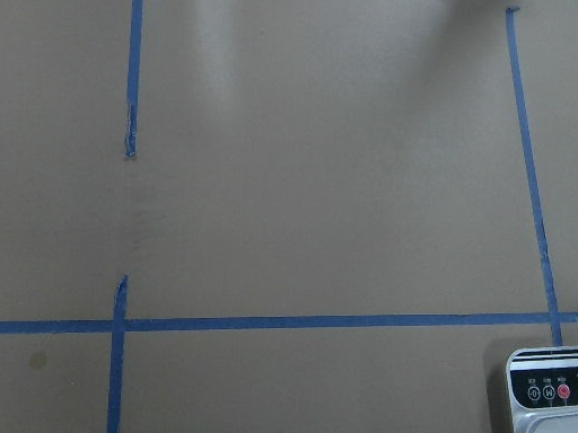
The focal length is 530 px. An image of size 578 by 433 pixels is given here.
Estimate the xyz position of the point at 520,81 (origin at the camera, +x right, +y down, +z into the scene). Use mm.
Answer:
(251, -146, 561)

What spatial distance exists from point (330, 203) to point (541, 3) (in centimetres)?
35.5

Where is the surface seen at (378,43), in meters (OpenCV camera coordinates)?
(0.093, -0.180, 0.544)

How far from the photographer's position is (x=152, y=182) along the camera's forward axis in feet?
1.54

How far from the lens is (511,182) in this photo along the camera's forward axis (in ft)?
1.73

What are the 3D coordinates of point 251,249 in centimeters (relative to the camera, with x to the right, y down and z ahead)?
(-3.4, 3.0, 46.8)

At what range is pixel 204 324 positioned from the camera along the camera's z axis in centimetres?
44.6

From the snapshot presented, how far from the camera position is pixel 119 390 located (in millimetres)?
422

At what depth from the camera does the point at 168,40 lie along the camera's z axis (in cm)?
50.7

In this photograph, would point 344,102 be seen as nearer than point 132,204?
No

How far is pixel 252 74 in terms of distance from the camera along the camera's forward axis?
51.1 centimetres

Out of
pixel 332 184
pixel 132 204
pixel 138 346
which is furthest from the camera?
pixel 332 184

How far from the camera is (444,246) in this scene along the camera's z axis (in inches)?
19.64

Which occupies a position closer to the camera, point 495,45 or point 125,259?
point 125,259

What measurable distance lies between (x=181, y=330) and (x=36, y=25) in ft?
1.02

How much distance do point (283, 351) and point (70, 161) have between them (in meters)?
0.25

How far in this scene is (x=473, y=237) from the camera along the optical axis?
50.6 cm

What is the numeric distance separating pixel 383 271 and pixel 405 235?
4.3 cm

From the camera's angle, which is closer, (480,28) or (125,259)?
(125,259)

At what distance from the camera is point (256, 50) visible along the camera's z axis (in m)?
0.52

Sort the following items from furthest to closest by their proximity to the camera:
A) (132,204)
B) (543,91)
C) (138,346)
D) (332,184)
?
(543,91), (332,184), (132,204), (138,346)

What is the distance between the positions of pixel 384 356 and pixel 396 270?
0.08 metres

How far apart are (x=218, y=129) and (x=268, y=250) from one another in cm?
12.4
